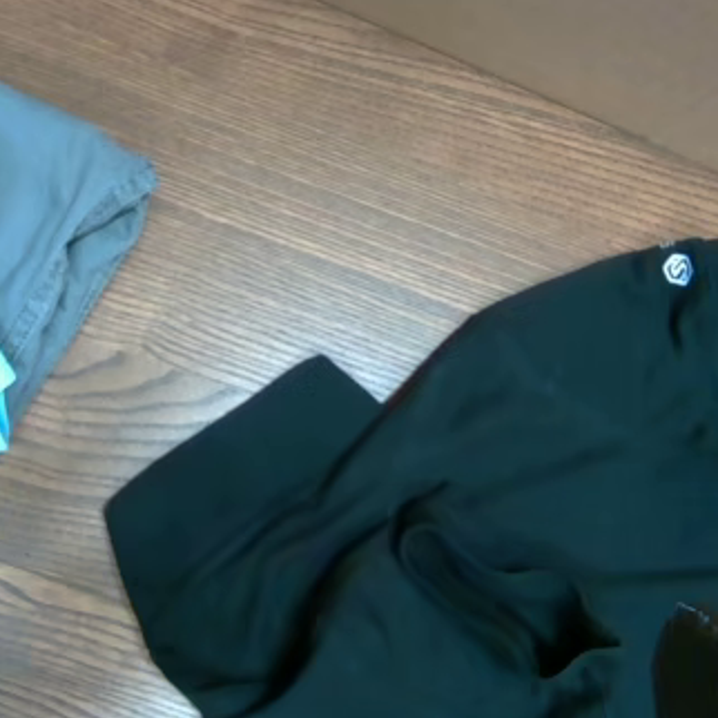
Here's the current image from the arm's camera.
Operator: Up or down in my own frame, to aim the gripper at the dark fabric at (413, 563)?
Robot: You'd move down.
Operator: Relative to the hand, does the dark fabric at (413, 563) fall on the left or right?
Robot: The answer is right.
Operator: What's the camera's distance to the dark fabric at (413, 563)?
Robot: It's about 0.389 meters away.
